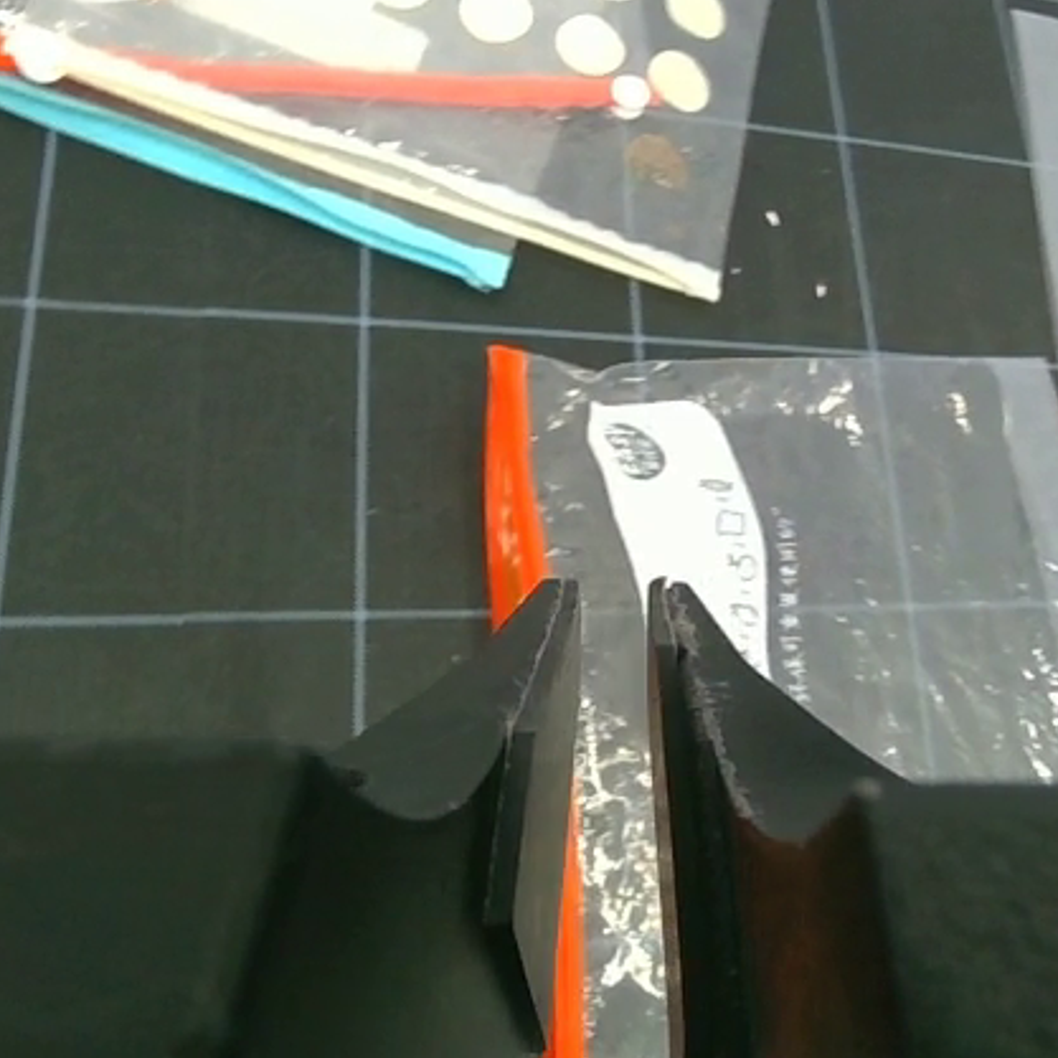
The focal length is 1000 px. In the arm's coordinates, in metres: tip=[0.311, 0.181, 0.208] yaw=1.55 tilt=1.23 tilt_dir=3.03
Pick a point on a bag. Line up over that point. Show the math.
Bag: at (879, 544)
Spot straight below the gripper: (476, 739)
Offset right in the image ≈ 0.154 m
Offset up in the image ≈ 0.080 m
Image right, in the arm's axes = (cos(yaw), sin(yaw)) = (cos(1.55), sin(1.55)) = (0.021, 1.000)
Image up, in the arm's axes = (-sin(yaw), cos(yaw)) = (-1.000, 0.021)
Move = offset right × image right + offset up × image up = 0.154 × (0.021, 1.000) + 0.080 × (-1.000, 0.021) = (-0.077, 0.156) m
Target = tip + move = (0.311, 0.181) + (-0.077, 0.156) = (0.234, 0.337) m
Length of the move = √((-0.077)² + 0.156²) = 0.174 m
Lined up already (within 0.02 m)? 0.174 ≥ 0.02, so no
